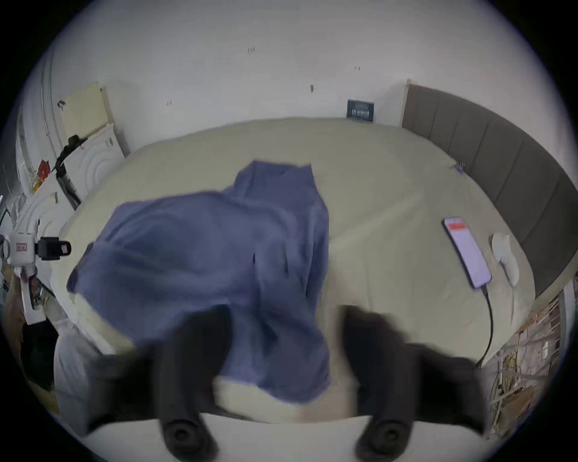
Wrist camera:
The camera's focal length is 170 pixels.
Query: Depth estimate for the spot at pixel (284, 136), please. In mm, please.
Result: 579 millimeters.
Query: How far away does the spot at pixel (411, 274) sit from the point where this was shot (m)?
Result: 0.209 meters.
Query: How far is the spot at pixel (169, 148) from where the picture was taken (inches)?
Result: 27.8 inches.
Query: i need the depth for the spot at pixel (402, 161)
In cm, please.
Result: 41.5 centimeters.
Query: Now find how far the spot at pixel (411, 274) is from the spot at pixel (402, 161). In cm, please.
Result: 37.9 centimeters.
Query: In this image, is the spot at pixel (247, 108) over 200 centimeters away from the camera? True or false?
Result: False.
